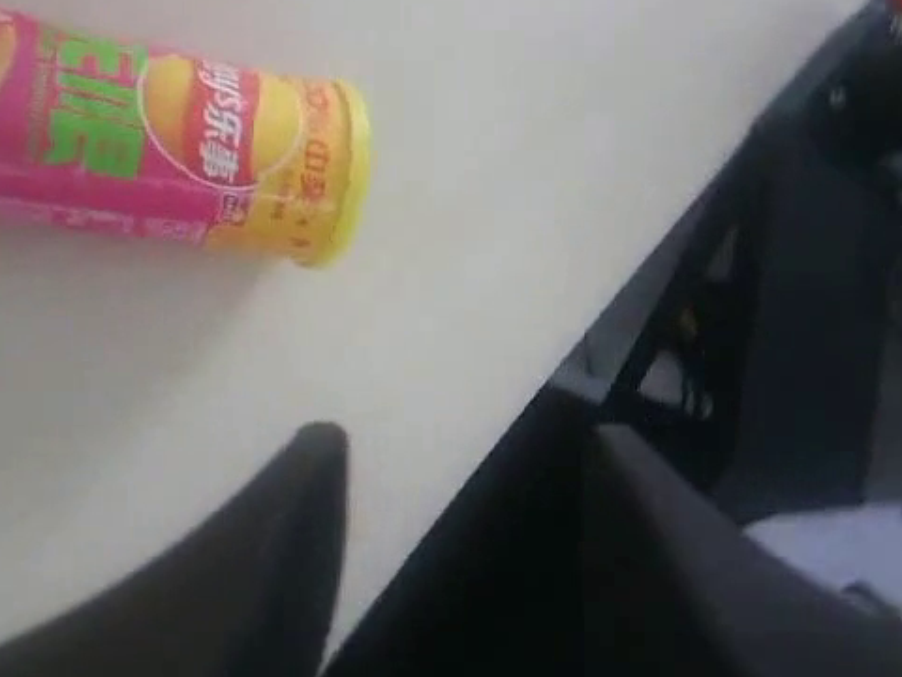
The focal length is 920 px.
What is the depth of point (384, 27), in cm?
40.3
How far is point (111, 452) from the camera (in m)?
0.331
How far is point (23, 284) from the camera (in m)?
0.324
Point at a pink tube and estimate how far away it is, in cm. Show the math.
Pixel: (119, 145)
Opposite edges: (109, 230), (137, 46)
Apparent size = √((137 - 109)² + (230 - 46)²) = 186 px
Physical size ≈ 5.9 cm
Distance = focal length · physical size / apparent size = 920 · 5.9 / 186 = 29.2 cm
